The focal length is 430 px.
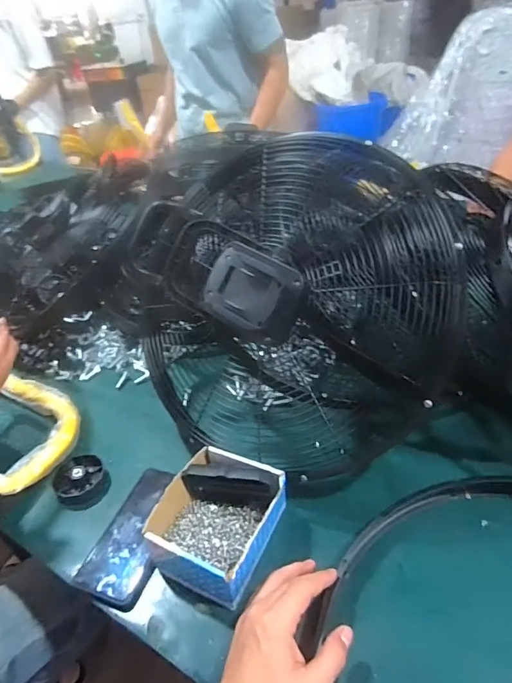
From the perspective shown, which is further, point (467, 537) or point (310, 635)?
point (467, 537)

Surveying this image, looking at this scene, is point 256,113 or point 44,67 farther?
point 44,67

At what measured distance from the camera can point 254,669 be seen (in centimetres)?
35.0

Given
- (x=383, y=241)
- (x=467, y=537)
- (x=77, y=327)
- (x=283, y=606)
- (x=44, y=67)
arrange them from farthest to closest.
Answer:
(x=44, y=67) → (x=77, y=327) → (x=383, y=241) → (x=467, y=537) → (x=283, y=606)

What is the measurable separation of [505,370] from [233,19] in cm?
135.3

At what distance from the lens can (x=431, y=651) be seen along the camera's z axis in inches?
15.91

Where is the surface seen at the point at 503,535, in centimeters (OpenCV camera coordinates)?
(28.0, 21.9, 48.5)

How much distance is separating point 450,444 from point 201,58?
1441mm

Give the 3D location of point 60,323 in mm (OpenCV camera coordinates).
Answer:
(-386, -35, 849)

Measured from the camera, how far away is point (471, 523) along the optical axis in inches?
19.66

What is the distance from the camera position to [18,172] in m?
2.003

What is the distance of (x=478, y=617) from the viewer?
0.419 m

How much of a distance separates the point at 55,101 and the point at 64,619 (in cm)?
238.1

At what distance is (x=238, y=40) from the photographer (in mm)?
1370

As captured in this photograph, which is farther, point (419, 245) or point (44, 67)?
point (44, 67)

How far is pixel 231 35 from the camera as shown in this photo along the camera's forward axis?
1.363 metres

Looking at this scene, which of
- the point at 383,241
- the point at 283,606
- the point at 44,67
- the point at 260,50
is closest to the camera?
the point at 283,606

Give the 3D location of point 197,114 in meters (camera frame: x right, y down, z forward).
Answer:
(-0.209, -0.818, 1.547)

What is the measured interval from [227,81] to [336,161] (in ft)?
3.584

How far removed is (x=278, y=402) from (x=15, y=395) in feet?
1.457

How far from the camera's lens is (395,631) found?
0.418 meters

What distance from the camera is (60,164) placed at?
2277 millimetres

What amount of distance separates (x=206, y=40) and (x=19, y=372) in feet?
3.994
